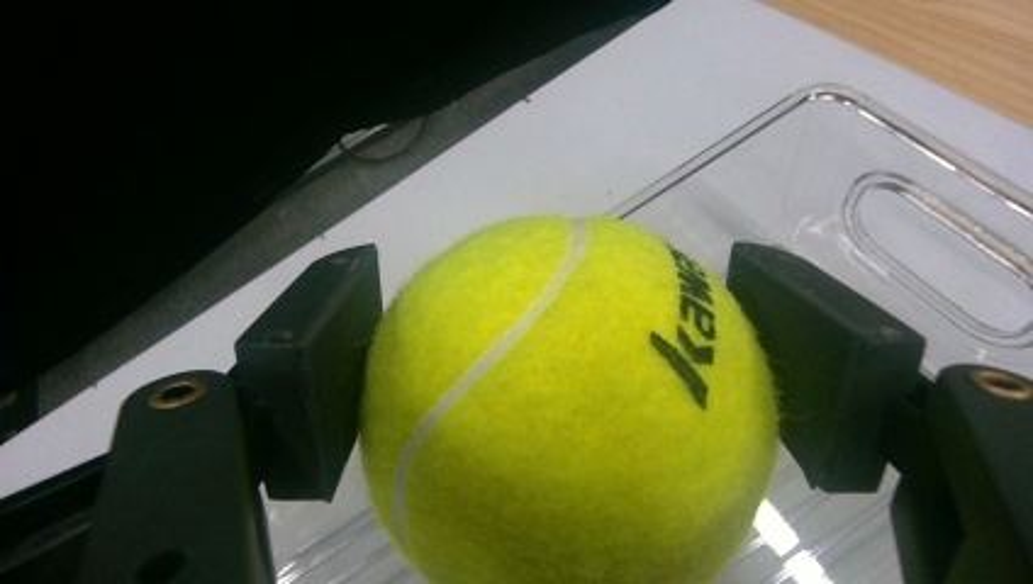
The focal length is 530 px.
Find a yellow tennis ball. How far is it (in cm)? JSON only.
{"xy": [566, 402], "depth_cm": 6.5}
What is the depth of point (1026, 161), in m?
0.20
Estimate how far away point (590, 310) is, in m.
0.07
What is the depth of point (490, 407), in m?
0.07
